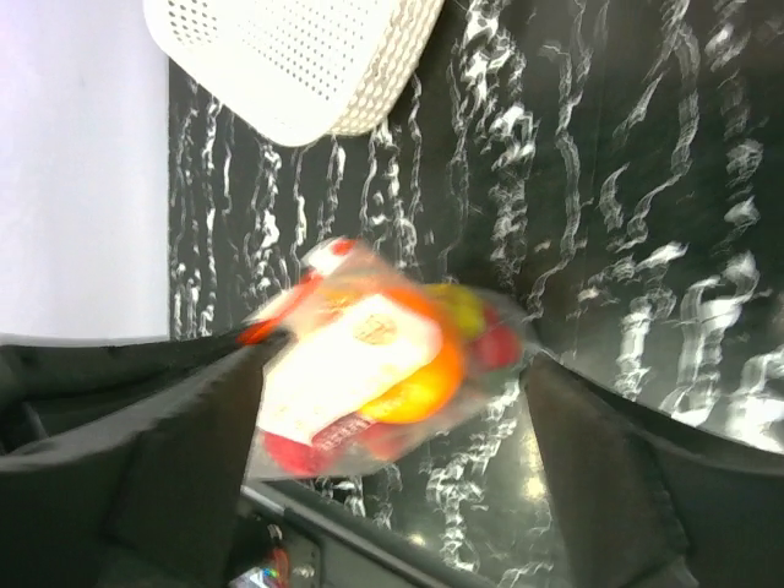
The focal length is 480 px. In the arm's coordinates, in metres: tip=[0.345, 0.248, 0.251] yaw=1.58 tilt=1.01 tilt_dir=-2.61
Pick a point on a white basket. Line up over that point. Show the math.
White basket: at (309, 70)
Going straight down, the gripper lands at: (607, 313)
Error right in the picture ~ -0.285 m
Error up in the picture ~ 0.240 m
Picture right, in the arm's axes = (cos(yaw), sin(yaw)) = (cos(1.58), sin(1.58)) = (-0.009, 1.000)
Picture up, in the arm's axes = (-sin(yaw), cos(yaw)) = (-1.000, -0.009)
Move = error right * picture right + error up * picture up = -0.285 * (-0.009, 1.000) + 0.240 * (-1.000, -0.009) = (-0.237, -0.287) m
New position = tip + move = (0.345, 0.248) + (-0.237, -0.287) = (0.108, -0.039) m
Distance to move = sqrt((-0.237)**2 + (-0.287)**2) = 0.372 m
Already lined up (within 0.02 m)? 0.372 >= 0.02, so no
